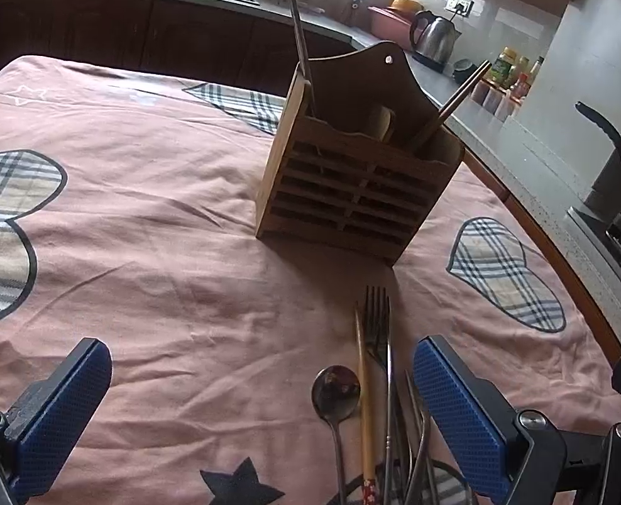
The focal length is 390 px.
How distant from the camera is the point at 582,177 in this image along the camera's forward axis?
767 millimetres

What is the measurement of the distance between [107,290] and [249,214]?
157 mm

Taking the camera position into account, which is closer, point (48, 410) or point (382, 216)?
point (48, 410)

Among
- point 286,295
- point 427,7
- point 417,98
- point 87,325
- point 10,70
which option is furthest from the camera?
point 427,7

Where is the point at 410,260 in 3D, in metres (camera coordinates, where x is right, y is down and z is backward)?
(0.104, 0.008, -0.395)

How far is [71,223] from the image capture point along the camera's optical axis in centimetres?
25.2

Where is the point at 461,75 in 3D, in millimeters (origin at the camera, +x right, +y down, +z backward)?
(612, -673, -1325)

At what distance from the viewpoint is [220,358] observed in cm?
23.0

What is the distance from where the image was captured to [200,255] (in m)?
0.287

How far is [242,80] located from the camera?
128.1 centimetres

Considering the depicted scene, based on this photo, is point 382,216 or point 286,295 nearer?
point 286,295

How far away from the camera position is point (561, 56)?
79.7cm

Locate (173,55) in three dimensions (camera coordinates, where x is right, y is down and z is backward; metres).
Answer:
(-0.455, -0.676, -1.146)

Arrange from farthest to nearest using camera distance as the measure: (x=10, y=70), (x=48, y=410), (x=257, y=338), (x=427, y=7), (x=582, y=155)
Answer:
(x=427, y=7), (x=582, y=155), (x=10, y=70), (x=257, y=338), (x=48, y=410)

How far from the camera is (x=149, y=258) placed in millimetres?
262

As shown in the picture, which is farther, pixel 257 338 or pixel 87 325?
pixel 257 338

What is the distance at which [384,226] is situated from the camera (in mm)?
342

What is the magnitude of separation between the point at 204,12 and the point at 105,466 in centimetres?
130.5

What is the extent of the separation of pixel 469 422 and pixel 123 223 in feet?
0.896

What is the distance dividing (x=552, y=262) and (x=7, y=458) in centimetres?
67.3

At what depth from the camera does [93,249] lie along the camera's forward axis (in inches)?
9.61

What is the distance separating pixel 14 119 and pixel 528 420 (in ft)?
1.565

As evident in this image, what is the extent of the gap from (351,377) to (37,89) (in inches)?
19.10
